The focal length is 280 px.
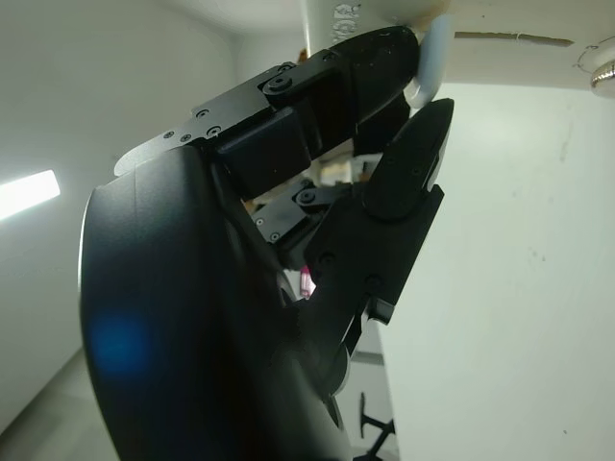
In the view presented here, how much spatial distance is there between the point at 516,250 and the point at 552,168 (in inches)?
2.74

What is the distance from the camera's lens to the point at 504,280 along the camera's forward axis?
24.3cm

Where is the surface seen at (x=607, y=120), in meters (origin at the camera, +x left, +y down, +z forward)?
(-0.167, -0.056, 0.149)

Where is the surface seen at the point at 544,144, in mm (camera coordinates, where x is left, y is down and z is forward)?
(-173, -56, 200)

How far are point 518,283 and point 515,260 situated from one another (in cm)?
1.8

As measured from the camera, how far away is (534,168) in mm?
209

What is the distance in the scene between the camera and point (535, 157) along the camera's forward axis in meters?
0.208

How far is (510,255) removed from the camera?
0.236m

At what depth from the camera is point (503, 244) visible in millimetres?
248

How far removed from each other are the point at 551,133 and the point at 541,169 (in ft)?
0.083

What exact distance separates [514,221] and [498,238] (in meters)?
0.027

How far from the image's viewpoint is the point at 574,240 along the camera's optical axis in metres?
0.173

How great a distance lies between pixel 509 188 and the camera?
23.9 centimetres

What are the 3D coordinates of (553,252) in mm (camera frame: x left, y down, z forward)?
(-170, 19, 189)

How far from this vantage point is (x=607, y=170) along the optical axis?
0.151 metres

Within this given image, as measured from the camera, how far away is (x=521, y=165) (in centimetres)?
22.5
